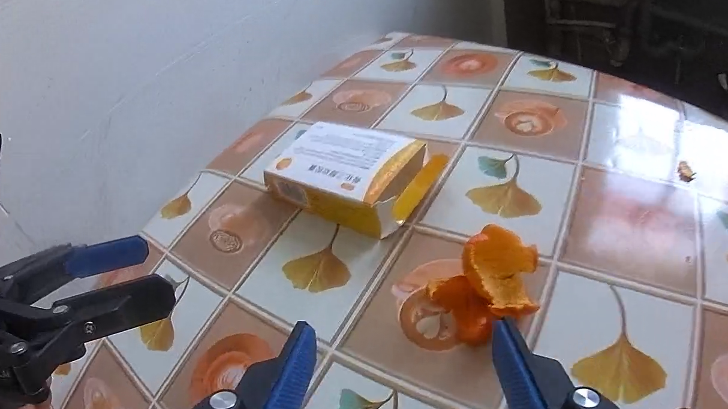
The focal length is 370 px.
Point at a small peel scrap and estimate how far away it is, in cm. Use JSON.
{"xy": [490, 289], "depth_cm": 19.0}
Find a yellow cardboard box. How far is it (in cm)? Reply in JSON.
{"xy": [360, 178], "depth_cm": 25.1}
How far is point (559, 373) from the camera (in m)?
0.087
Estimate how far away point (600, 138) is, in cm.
27.6
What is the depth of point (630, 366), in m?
0.159
